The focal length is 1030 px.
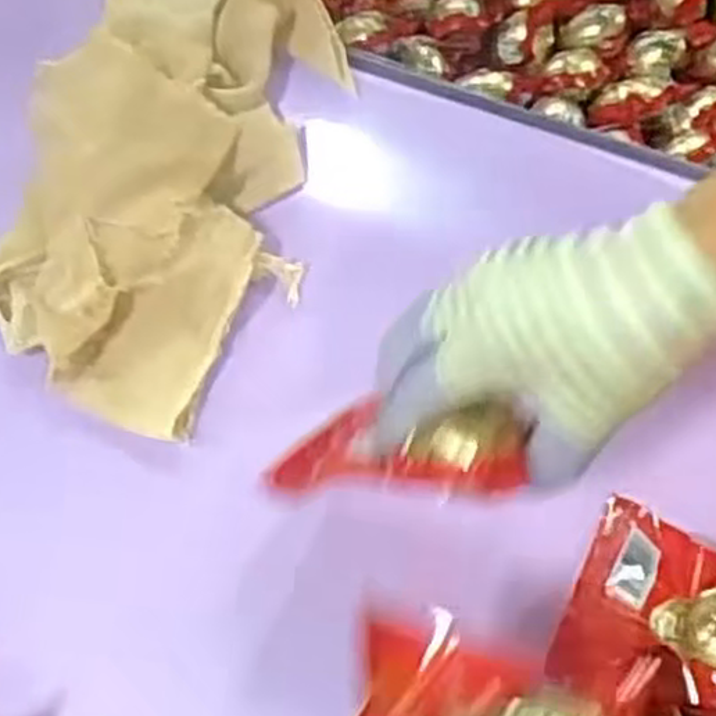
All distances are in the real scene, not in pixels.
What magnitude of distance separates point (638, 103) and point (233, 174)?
39.7cm

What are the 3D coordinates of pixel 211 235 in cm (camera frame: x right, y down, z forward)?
(-7.2, -6.1, 51.4)

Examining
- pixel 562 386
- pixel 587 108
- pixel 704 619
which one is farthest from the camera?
pixel 587 108

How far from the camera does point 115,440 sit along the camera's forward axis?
51.1 cm

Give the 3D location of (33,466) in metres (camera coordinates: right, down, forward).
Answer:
(-0.159, 0.053, 0.515)

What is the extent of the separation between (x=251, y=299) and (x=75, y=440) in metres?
0.111

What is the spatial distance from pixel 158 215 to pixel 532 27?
1.454 ft

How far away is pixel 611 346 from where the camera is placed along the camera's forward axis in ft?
1.177

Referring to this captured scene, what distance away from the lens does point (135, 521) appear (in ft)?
1.628

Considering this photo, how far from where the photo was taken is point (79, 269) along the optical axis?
49.7cm

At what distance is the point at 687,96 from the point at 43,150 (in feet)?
1.654

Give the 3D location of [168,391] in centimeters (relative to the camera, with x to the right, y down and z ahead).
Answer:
(-9.3, 1.7, 51.0)

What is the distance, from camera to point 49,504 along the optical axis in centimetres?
50.6

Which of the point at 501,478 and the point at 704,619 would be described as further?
the point at 704,619

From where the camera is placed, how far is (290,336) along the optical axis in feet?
1.718

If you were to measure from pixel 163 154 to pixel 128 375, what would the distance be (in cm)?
10.9

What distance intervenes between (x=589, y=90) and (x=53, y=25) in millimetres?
404

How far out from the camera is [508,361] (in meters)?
0.365

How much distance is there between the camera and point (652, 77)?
80.4cm

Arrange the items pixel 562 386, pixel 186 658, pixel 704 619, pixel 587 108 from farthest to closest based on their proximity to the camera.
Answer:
pixel 587 108, pixel 186 658, pixel 704 619, pixel 562 386

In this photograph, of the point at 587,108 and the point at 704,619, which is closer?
the point at 704,619

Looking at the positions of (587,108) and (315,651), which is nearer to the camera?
(315,651)

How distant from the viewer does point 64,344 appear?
0.500 metres
